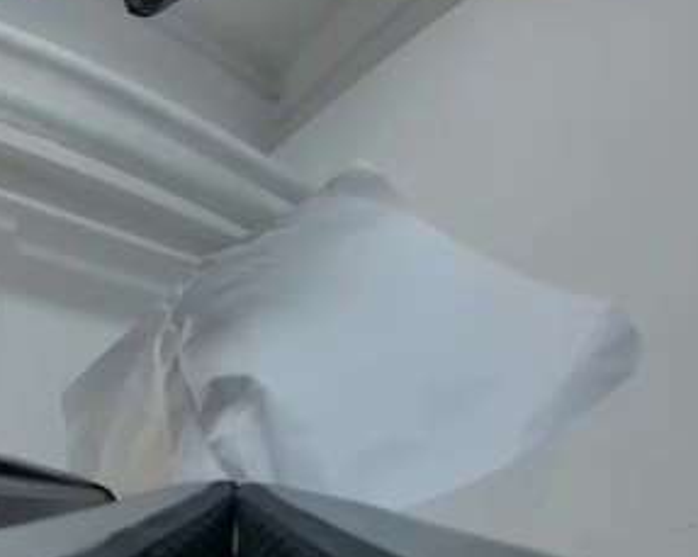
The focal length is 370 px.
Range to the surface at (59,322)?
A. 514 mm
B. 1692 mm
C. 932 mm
C. 932 mm

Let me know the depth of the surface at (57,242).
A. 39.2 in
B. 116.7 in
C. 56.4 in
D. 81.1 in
A. 39.2 in

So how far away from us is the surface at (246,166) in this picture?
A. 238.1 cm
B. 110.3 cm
B. 110.3 cm

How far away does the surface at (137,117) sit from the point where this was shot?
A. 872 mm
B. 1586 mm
A. 872 mm

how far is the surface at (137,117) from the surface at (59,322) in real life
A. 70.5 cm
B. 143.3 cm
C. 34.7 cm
A. 70.5 cm

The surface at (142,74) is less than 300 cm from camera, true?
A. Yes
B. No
A. Yes

